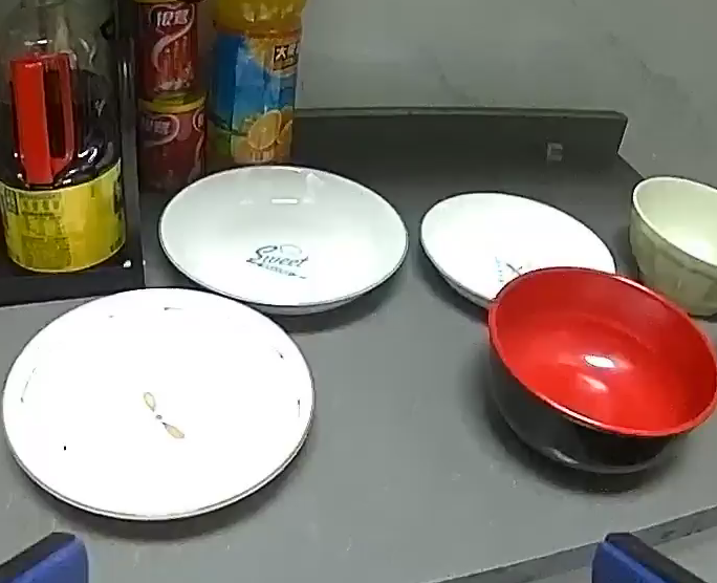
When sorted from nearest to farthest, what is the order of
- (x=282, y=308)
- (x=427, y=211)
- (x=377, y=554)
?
(x=377, y=554)
(x=282, y=308)
(x=427, y=211)

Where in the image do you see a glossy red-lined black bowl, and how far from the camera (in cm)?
(604, 368), 56.7 cm

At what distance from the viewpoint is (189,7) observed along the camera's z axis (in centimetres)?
64.1

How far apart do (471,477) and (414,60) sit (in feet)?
1.54

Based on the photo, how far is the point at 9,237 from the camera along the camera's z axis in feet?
1.87

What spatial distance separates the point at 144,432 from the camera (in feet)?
1.61

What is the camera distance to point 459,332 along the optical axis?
621mm

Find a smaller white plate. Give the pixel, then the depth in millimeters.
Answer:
(504, 242), 715 millimeters

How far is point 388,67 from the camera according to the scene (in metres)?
0.80

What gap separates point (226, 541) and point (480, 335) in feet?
0.90

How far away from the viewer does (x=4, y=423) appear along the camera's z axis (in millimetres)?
443

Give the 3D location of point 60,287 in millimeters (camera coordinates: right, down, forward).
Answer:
(-233, -5, 584)

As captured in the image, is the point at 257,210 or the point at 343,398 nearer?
the point at 343,398

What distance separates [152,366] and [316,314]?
0.466 feet

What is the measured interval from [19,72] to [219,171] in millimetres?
262

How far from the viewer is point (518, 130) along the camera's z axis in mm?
873

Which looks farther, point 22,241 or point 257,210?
point 257,210

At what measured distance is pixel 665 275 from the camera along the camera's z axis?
658 millimetres

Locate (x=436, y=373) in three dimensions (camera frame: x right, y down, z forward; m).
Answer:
(0.058, 0.061, 0.581)
